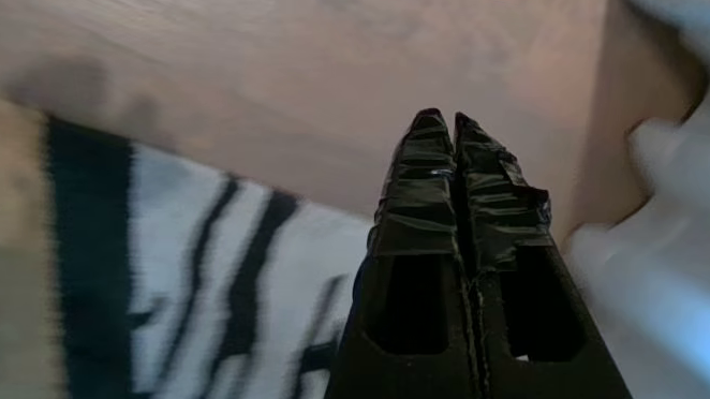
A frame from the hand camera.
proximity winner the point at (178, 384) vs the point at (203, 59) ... point at (203, 59)
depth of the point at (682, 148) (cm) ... 88
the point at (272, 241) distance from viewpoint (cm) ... 83
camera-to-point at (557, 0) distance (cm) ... 84
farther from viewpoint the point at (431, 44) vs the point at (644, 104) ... point at (644, 104)
